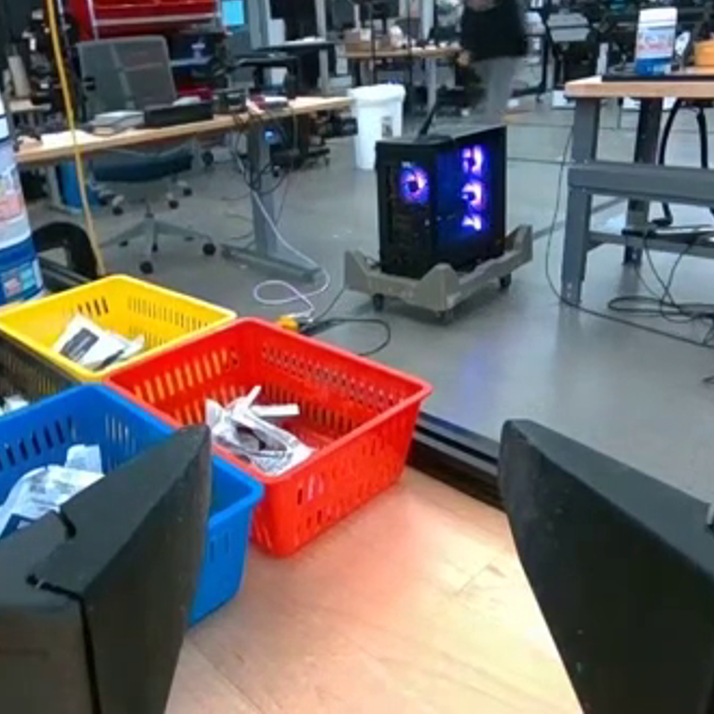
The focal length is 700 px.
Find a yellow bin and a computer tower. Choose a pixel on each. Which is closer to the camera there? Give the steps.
Yellow bin: at (132, 307), depth: about 56.5 cm
Computer tower: at (443, 173), depth: about 270.9 cm
Depths: 56.5 < 270.9
Closer: yellow bin
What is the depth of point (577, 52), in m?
4.783
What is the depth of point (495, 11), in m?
3.841
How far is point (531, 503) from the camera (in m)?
0.094
